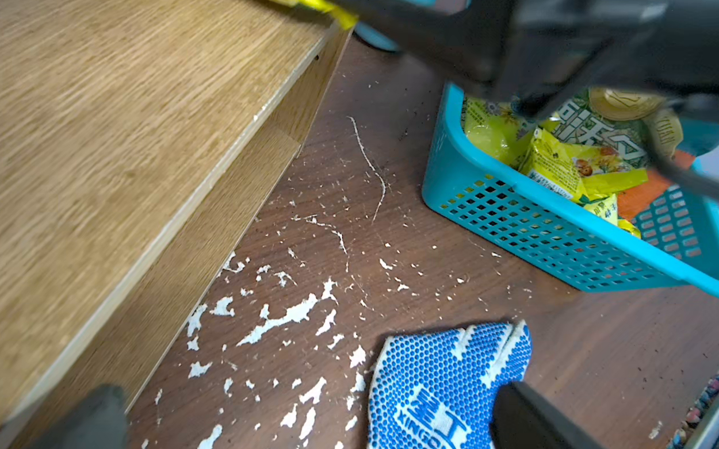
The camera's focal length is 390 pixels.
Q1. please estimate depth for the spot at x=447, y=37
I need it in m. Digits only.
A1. 0.135

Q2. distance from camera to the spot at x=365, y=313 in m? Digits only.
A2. 0.320

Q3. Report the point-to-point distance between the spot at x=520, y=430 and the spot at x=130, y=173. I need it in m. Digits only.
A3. 0.119

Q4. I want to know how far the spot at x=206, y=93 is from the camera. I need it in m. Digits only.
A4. 0.135

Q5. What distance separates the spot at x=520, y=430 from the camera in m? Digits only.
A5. 0.094

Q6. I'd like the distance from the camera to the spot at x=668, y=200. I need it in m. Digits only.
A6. 0.425

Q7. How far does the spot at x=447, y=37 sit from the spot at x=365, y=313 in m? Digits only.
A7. 0.225

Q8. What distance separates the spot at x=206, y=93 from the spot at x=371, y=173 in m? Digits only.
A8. 0.266

